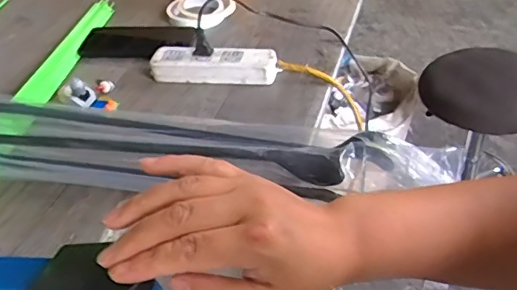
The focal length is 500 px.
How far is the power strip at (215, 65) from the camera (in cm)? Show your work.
Endpoints: (149, 65), (278, 67)
Actual size ≈ 18.2 cm
Size in pixels = √((278 - 149)² + (67 - 65)²) = 129 px
Distance = focal length × actual size / size in pixels = 500 × 18.2 / 129 = 70.5 cm
